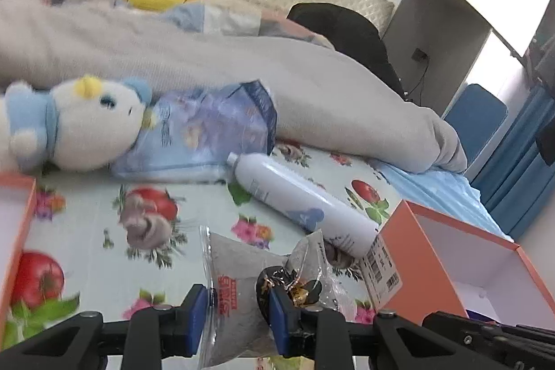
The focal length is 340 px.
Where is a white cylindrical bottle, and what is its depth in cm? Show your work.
Pixel: (267, 179)
Edge pixels: (228, 157), (371, 244)
Size in the image = √((371 − 228)² + (244 − 157)²) = 167 px
Real size ≈ 23.4 cm
Distance from the camera = focal length × real size ÷ size in the image = 340 × 23.4 ÷ 167 = 47.6 cm
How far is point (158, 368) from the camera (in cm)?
6.9
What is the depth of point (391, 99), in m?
0.893
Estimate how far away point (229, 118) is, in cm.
46.2
